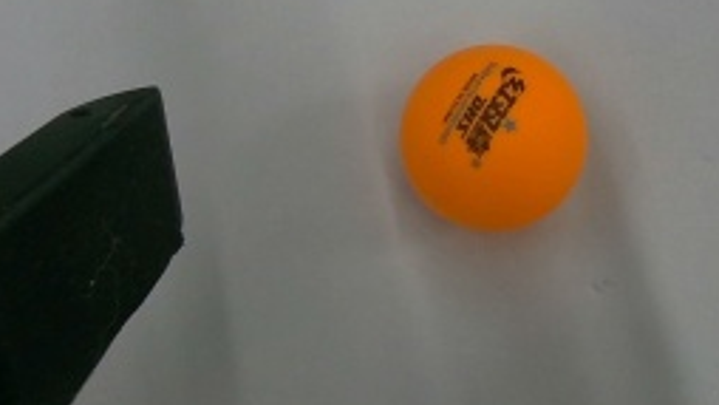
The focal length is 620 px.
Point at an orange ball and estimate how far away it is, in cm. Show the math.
Position in the image: (491, 137)
Edges: (427, 203), (559, 71)
Span in pixels = √((559 - 427)² + (203 - 71)²) = 187 px
True span ≈ 3.8 cm
Distance from the camera = focal length × true span / span in pixels = 620 × 3.8 / 187 = 12.6 cm
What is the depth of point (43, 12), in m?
0.167
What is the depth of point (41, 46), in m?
0.164
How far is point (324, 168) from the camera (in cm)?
15.3
